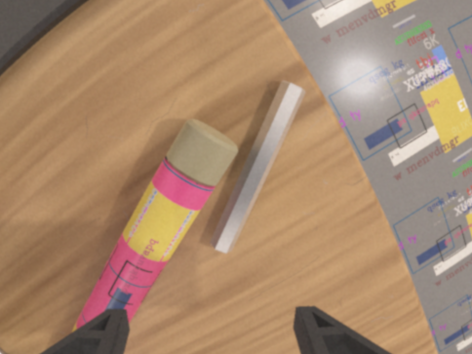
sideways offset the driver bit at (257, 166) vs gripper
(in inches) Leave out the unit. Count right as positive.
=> 0.5
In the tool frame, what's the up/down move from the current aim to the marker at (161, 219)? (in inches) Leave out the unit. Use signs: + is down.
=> -0.6
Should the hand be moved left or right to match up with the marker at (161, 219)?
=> left
